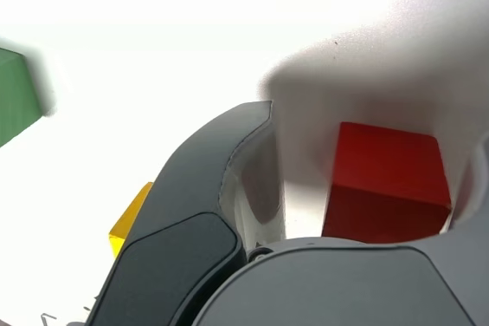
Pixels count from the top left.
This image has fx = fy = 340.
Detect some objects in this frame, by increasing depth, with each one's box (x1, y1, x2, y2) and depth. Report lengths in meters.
1. red cube: [323, 122, 451, 244], 0.115 m
2. yellow block: [109, 182, 152, 258], 0.177 m

